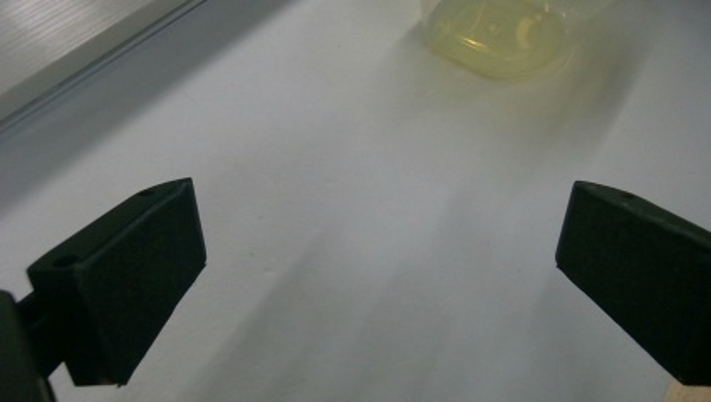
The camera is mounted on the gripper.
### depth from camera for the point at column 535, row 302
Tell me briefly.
Close to 12.4 cm.

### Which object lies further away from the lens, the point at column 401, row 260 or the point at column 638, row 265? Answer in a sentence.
The point at column 401, row 260 is deeper.

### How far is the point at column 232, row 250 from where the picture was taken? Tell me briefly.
About 13.6 cm.

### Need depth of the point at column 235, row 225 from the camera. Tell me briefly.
About 14.1 cm from the camera.

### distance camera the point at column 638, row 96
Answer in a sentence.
I'd estimate 16.8 cm.

